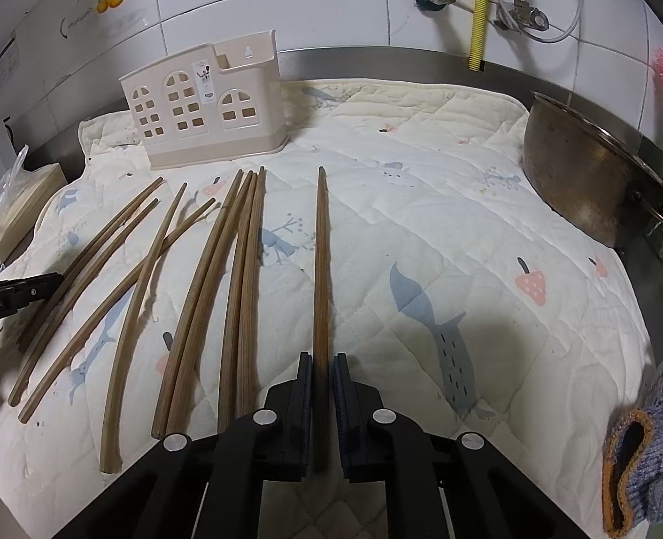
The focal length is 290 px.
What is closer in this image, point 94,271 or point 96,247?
point 94,271

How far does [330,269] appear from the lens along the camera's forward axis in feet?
0.55

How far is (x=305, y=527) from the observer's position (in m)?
0.08

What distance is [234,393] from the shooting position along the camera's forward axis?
0.380 ft

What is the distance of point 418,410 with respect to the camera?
107mm

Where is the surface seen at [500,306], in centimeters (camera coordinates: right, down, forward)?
(9.5, 1.9, 14.1)

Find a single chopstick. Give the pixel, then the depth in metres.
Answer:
[320, 261], 0.169 metres

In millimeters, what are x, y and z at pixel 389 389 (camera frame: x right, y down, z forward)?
(25, 51, 115)

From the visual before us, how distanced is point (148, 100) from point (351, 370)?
0.35m

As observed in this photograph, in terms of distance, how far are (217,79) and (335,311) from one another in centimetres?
26.1

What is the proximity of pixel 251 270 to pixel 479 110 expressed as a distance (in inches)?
14.61

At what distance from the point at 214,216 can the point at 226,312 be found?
104 millimetres

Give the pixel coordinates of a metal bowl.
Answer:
(587, 176)

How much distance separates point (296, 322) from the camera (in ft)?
0.47

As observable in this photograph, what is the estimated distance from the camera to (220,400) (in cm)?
11.1

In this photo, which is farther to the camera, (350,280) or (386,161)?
(386,161)

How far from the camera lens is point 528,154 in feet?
0.76

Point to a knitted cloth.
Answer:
[648,454]

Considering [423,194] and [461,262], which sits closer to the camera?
[461,262]

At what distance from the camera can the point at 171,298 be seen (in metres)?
0.16
